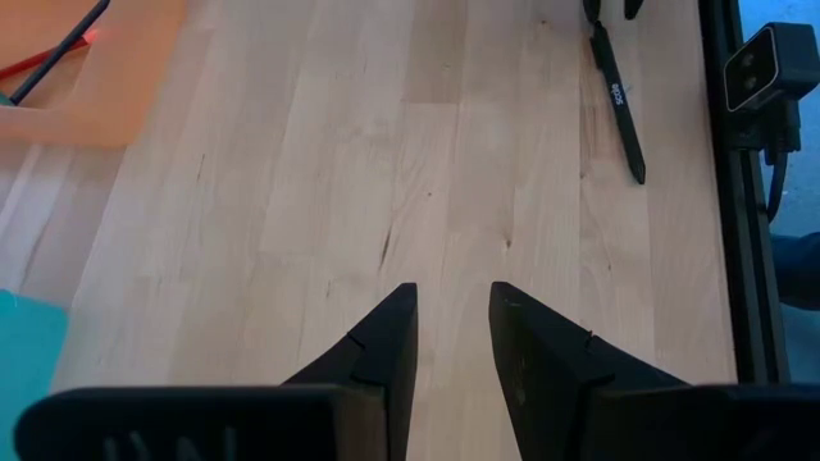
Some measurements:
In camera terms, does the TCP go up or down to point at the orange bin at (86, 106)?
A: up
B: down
A
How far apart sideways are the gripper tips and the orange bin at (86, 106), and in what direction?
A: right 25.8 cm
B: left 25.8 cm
B
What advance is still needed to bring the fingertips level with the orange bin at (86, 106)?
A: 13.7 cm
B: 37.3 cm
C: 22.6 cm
C
